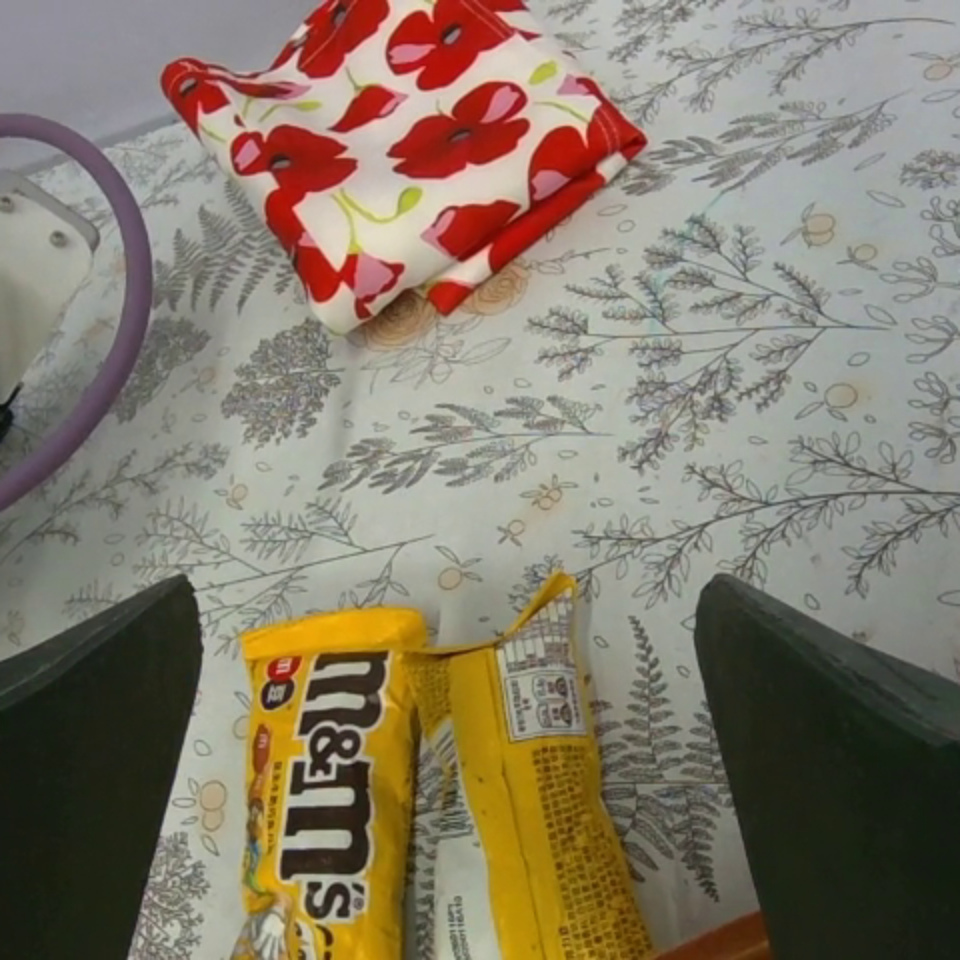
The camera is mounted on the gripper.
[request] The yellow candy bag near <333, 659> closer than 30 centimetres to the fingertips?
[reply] yes
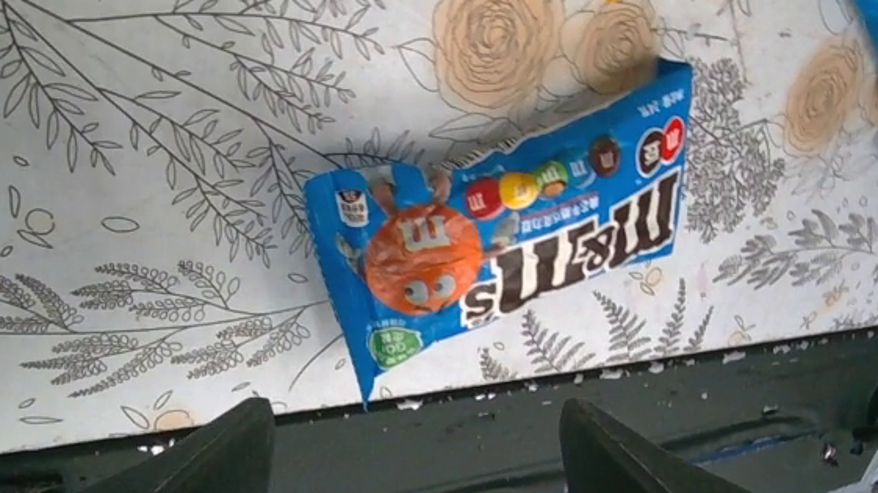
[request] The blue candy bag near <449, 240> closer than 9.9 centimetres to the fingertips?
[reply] yes
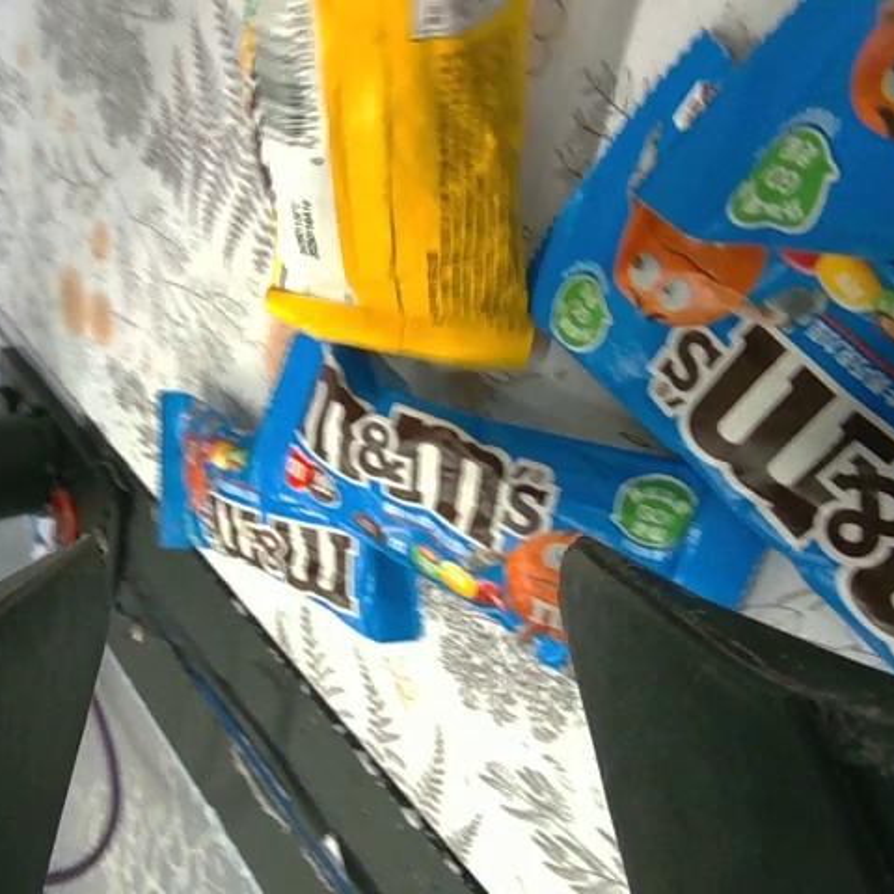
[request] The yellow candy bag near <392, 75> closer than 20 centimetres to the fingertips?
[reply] yes
